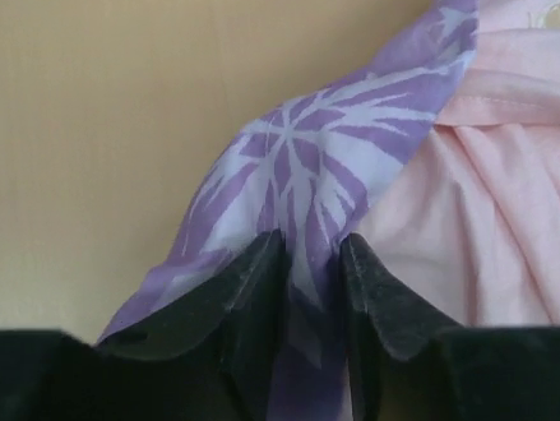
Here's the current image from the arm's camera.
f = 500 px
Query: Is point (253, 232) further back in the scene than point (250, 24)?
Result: no
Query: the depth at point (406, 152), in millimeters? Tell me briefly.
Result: Close to 138 millimeters.
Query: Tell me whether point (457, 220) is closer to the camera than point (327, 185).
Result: no
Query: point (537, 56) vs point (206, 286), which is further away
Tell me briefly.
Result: Point (537, 56) is further.
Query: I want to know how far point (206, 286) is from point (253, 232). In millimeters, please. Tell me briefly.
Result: I get 36 millimeters.
